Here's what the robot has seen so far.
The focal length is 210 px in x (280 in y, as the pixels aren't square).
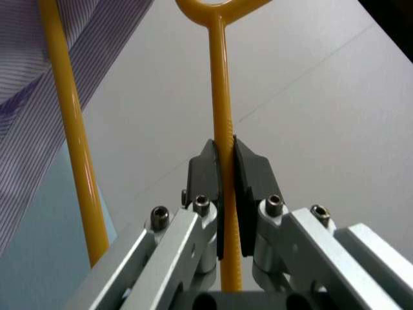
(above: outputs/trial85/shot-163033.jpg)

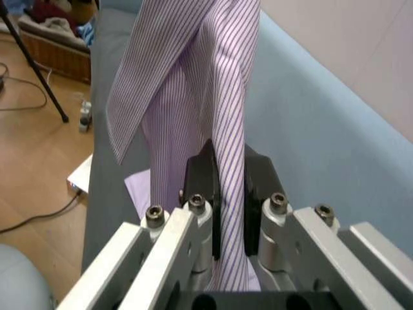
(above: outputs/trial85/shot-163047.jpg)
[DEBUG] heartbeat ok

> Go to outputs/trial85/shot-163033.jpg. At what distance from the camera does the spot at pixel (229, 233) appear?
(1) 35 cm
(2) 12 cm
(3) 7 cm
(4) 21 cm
2
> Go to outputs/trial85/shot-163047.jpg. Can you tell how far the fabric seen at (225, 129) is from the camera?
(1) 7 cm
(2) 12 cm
2
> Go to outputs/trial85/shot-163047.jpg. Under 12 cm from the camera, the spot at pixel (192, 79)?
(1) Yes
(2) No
2
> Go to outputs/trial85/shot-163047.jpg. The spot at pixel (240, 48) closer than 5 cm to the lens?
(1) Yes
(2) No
2
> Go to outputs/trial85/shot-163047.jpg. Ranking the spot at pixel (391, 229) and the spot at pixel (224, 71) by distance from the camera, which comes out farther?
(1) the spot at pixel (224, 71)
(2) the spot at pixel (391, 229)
2
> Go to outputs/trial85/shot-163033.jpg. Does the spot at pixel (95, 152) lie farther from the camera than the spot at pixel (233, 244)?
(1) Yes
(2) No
1
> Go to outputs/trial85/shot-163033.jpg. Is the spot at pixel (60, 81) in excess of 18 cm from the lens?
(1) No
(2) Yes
1
